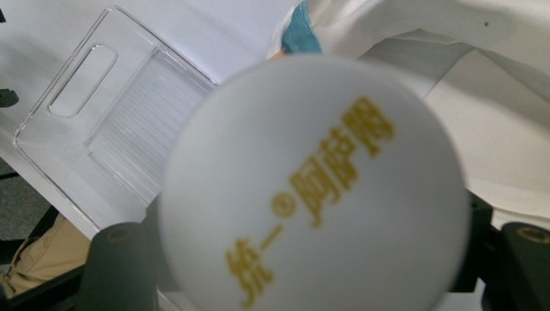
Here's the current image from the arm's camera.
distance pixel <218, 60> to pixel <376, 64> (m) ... 0.165
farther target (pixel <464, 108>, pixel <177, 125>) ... pixel <177, 125>
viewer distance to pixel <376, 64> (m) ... 0.283
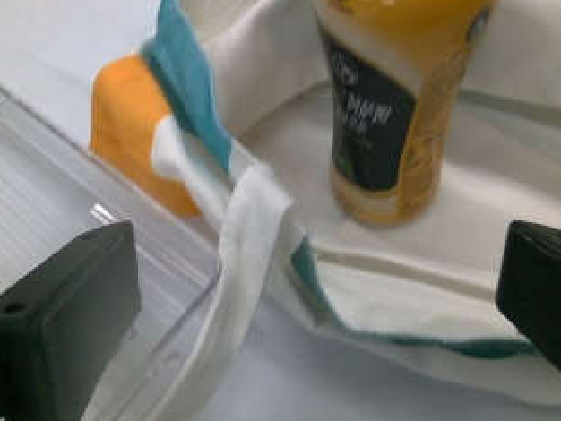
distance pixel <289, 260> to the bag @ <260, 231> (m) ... 0.021
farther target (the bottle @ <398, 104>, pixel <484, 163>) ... pixel <484, 163>
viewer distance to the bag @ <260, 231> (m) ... 0.136
